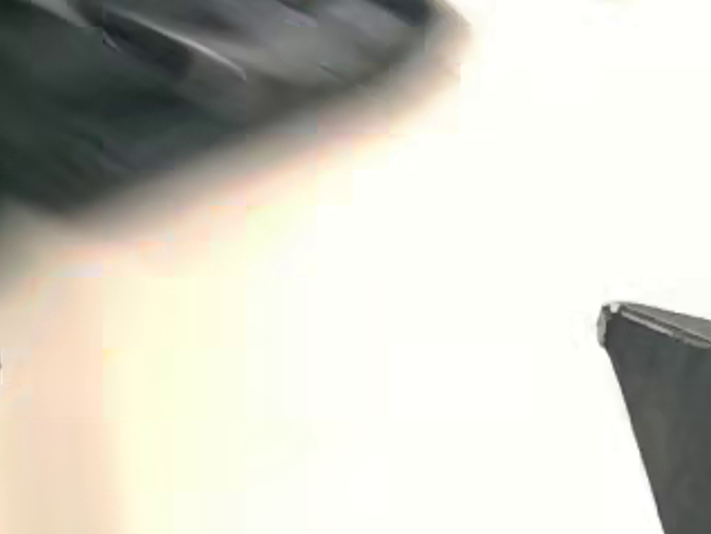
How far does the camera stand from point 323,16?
30.7 centimetres

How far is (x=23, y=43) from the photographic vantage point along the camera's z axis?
23.5cm

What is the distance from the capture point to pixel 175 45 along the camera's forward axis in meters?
0.262

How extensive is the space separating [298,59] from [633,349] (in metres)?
0.208

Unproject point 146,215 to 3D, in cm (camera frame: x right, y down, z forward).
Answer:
(-5.4, -1.3, 21.9)

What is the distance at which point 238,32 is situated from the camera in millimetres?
280

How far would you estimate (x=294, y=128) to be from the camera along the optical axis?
0.266m

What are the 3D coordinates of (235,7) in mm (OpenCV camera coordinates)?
(-40, -87, 287)

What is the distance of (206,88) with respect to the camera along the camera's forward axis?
0.845 feet

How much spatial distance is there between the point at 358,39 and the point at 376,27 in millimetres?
13

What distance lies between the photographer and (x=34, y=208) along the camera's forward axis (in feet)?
0.666

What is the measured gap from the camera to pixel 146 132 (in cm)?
23.6

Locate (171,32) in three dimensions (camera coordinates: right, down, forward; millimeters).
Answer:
(-57, -73, 264)

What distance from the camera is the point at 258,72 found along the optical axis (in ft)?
0.895

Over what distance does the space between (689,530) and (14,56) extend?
0.206m
